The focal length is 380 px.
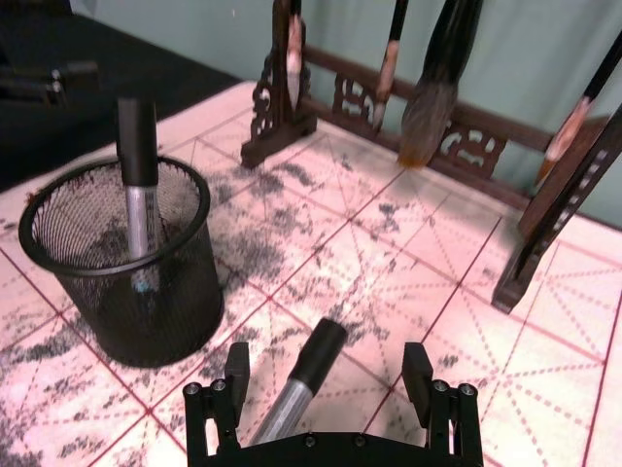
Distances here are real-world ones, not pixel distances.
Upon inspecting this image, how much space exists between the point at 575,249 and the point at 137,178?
32.8 centimetres

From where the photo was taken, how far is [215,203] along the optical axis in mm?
330

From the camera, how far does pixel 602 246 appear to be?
0.311 metres

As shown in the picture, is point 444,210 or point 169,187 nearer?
point 169,187

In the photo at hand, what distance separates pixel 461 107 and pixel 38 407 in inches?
12.27

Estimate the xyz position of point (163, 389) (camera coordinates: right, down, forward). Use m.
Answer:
(-0.083, 0.090, 0.219)

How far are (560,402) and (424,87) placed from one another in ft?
0.673

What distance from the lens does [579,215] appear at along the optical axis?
339 millimetres

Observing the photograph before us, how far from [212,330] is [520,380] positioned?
7.58 inches

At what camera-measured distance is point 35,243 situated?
17.1cm

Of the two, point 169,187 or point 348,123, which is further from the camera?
point 348,123

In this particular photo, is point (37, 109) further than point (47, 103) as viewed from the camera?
Yes

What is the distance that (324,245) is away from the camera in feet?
0.985

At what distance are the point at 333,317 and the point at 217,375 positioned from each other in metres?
0.082

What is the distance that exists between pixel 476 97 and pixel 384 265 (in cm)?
18.8

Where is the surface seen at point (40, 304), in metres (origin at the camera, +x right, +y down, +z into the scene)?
(-0.179, 0.047, 0.253)

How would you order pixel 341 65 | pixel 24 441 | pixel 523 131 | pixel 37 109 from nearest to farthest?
pixel 24 441
pixel 523 131
pixel 341 65
pixel 37 109

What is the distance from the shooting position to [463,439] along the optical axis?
118 mm

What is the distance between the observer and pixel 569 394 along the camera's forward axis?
0.737 feet

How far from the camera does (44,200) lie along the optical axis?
0.626 ft

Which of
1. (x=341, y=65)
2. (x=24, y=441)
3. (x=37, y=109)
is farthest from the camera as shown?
(x=37, y=109)

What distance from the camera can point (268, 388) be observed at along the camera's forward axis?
0.730ft

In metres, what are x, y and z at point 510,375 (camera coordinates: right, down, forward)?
(0.124, 0.087, 0.233)
